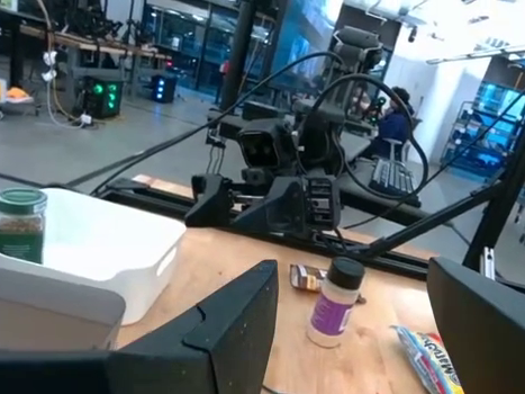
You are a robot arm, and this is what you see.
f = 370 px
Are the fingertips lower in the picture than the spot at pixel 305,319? No.
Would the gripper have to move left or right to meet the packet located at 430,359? Right, I think.
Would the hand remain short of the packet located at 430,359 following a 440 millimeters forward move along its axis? No
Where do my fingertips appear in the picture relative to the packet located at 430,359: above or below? In the picture, the fingertips are above the packet located at 430,359.
